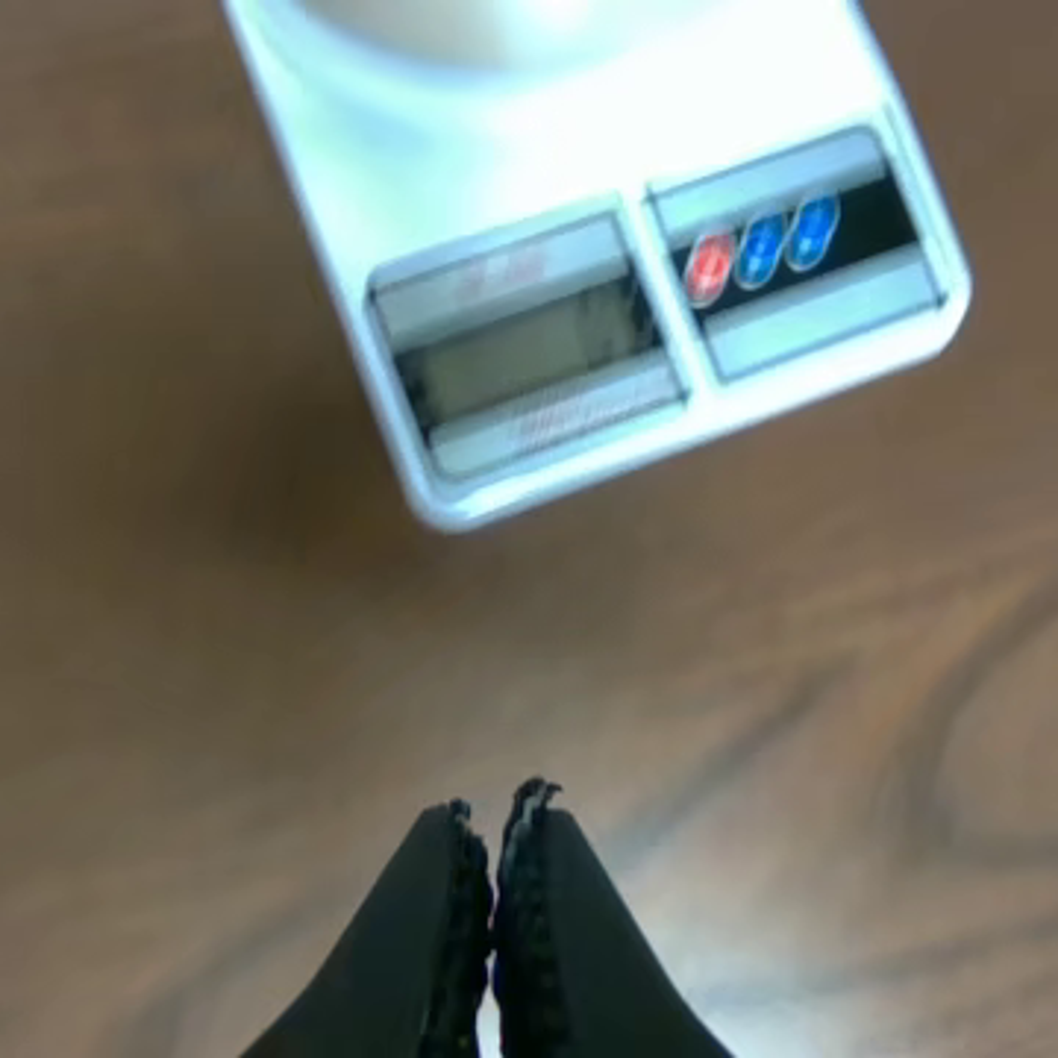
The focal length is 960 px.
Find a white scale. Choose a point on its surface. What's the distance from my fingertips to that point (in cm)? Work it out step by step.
Where the fingertips would meet: pixel (492, 868), depth ≈ 9.5 cm
White scale: pixel (633, 236), depth ≈ 23.8 cm
Ahead = object depth - fingertip depth = 23.8 - 9.5 = 14.3 cm
Right of the fingertips ≈ 3.4 cm
Down from the fingertips ≈ -10.7 cm
Straight-line distance = √(ahead² + right² + down²) = √(14.3² + 3.4² + (-10.7)²) = 18.2 cm
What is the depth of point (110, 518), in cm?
24.0
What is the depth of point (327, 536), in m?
0.241
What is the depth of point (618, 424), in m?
0.234
